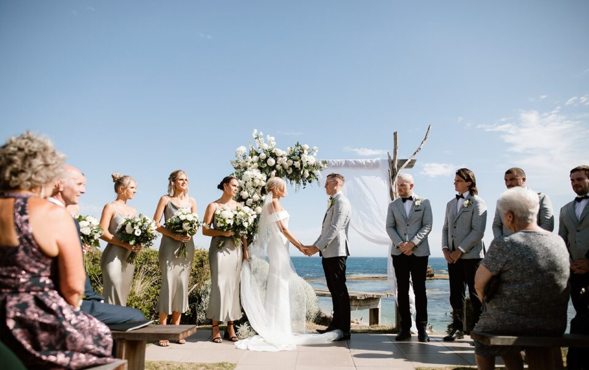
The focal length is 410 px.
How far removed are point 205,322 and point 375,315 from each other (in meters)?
3.74

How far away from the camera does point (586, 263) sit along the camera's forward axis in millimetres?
4180

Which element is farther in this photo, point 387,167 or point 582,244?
point 387,167

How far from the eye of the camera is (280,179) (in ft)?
20.1

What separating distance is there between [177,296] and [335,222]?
2.49 m

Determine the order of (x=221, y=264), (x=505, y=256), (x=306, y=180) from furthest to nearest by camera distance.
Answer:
(x=306, y=180) → (x=221, y=264) → (x=505, y=256)

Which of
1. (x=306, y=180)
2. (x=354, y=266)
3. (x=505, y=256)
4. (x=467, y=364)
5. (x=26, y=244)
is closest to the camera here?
(x=26, y=244)

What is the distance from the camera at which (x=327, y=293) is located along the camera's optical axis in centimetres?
1201

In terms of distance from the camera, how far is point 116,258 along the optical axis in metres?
5.21

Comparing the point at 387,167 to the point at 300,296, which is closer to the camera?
the point at 300,296

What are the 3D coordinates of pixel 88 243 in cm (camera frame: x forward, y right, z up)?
(456, -227, -65)

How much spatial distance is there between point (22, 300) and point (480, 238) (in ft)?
17.7

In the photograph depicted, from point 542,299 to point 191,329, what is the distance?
8.92 ft

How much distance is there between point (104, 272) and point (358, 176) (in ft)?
14.6

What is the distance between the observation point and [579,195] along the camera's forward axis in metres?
4.86

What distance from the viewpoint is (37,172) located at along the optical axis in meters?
2.38

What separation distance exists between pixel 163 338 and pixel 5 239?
51.9 inches

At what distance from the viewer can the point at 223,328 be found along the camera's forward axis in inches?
275

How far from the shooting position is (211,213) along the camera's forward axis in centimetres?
590

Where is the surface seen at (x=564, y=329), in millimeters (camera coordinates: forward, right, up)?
(3064, 1999, -1071)

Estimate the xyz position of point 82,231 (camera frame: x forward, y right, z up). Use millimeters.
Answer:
(4453, -2283, -499)

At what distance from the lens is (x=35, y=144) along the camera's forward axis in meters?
2.38
